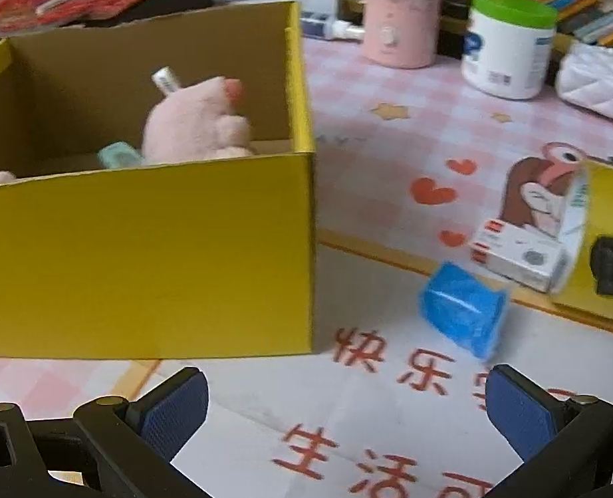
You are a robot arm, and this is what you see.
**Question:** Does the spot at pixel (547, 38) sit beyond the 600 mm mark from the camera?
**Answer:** No

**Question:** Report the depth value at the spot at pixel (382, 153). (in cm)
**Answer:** 39.1 cm

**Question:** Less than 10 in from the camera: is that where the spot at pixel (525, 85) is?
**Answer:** No

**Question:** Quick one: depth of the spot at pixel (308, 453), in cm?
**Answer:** 21.1 cm

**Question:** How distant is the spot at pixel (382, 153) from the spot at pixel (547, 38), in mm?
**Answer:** 229 mm

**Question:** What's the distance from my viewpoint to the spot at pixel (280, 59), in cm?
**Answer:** 35.0 cm

